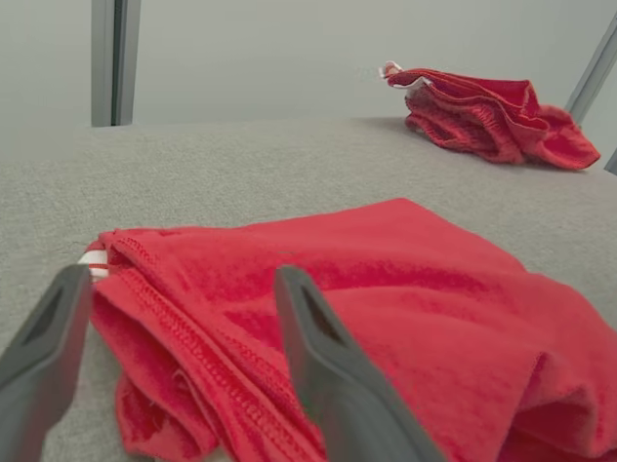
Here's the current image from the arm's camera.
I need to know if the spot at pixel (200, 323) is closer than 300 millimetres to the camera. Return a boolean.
True
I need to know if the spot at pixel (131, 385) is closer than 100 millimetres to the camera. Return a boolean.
False
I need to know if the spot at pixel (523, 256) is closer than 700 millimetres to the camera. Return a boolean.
True
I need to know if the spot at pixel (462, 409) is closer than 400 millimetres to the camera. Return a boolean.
True
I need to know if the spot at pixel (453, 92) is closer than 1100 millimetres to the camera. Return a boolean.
True
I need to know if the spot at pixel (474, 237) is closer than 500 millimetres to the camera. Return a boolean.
True
